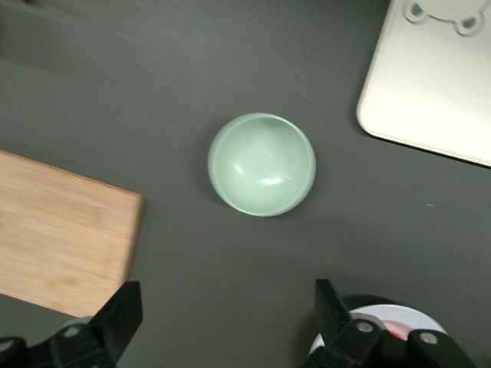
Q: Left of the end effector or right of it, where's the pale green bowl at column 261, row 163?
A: Right.
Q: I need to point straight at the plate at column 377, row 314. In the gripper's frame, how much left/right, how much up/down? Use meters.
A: 0.207 m right, 0.157 m down.
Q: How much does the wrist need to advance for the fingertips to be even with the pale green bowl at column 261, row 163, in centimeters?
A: 28.1 cm.
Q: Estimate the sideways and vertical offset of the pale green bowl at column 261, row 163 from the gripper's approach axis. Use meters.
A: 0.031 m right, 0.072 m up.
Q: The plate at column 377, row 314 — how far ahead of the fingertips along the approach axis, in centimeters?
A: 27.3 cm.
